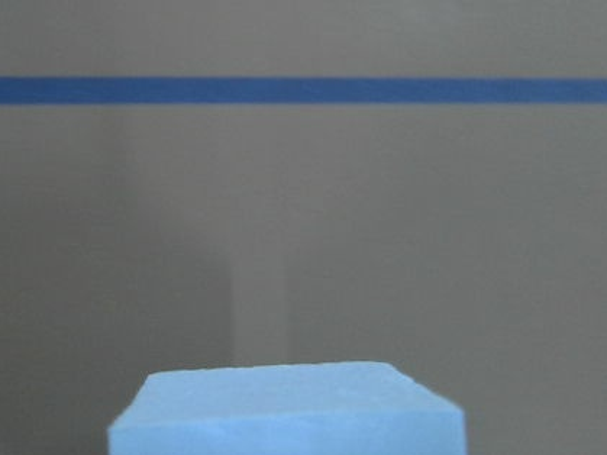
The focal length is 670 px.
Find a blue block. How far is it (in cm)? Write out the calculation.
Location: (348, 418)
Endpoints: (119, 418), (462, 418)
Size in the image = 462 - 119 = 343 px
Real size ~ 6.3 cm
Distance from the camera = focal length * real size / size in the image = 670 * 6.3 / 343 = 12.3 cm
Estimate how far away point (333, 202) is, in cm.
23.8
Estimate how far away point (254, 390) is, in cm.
14.0
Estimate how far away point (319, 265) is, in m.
0.231
